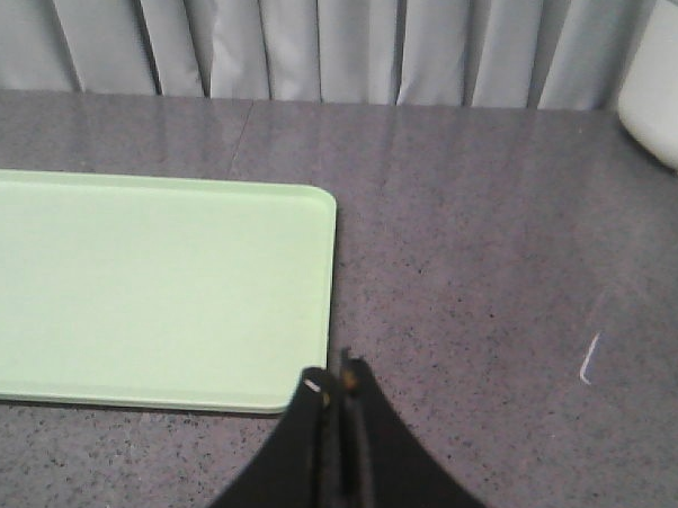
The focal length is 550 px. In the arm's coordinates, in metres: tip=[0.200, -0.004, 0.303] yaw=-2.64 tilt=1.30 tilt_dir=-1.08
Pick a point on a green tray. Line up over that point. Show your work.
Green tray: at (139, 291)
Going straight down, the gripper lands: below the picture
Offset right in the picture ≈ -0.149 m
Offset up in the picture ≈ 0.253 m
Picture right, in the arm's axes = (cos(yaw), sin(yaw)) = (cos(-2.64), sin(-2.64)) = (-0.877, -0.481)
Picture up, in the arm's axes = (-sin(yaw), cos(yaw)) = (0.481, -0.877)
Move = offset right × picture right + offset up × picture up = -0.149 × (-0.877, -0.481) + 0.253 × (0.481, -0.877) = (0.252, -0.150) m
Goal = tip + move = (0.200, -0.004) + (0.252, -0.150) = (0.452, -0.154) m
Distance to move = √(0.252² + (-0.150)²) = 0.293 m
Lined up already (within 0.02 m)? 0.293 ≥ 0.02, so no
